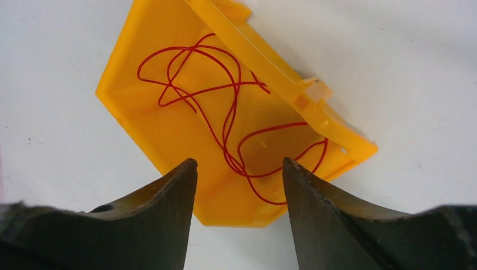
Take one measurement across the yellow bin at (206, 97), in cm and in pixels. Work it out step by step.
Actual span ≈ 13.2 cm
Opposite edges: (152, 162), (279, 56)
Span in the image = sqrt((279 - 152)^2 + (162 - 56)^2) = 165 px
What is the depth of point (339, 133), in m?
0.14
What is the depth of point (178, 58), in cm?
22.5
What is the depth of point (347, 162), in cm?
16.5
